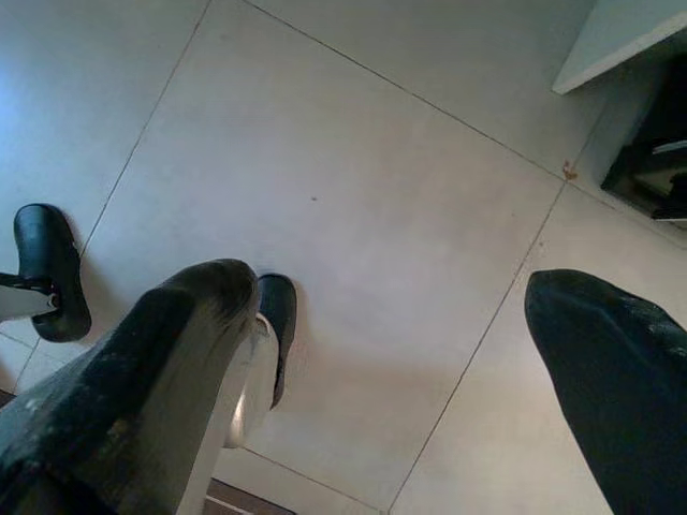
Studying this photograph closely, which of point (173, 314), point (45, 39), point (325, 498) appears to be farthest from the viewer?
point (325, 498)

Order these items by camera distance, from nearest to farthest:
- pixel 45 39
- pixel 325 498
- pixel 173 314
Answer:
pixel 173 314, pixel 45 39, pixel 325 498

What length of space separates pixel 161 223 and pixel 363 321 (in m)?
0.322

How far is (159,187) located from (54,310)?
217 mm

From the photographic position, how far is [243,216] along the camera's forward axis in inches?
24.43

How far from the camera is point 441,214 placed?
0.627 metres

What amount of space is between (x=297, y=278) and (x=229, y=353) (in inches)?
21.17

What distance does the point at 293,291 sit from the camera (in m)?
0.626

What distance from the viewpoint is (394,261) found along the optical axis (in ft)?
2.068

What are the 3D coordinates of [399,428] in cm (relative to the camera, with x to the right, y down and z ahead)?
(8.4, 26.7, 65.3)

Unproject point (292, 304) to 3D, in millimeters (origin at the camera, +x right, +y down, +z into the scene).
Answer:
(-73, 74, 613)

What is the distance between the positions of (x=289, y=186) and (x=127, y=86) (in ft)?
0.837

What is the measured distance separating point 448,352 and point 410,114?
351 millimetres

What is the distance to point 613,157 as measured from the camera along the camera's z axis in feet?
2.090

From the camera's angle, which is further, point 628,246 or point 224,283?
point 628,246

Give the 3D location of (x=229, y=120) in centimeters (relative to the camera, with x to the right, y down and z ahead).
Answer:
(-16.2, -18.4, 61.0)

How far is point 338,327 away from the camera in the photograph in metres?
0.636

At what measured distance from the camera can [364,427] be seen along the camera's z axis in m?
0.651

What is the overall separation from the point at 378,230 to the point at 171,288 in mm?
558

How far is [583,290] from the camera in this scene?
82 millimetres

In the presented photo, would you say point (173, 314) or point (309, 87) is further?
point (309, 87)

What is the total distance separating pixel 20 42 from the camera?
0.573 meters

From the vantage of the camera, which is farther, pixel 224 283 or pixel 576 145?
pixel 576 145
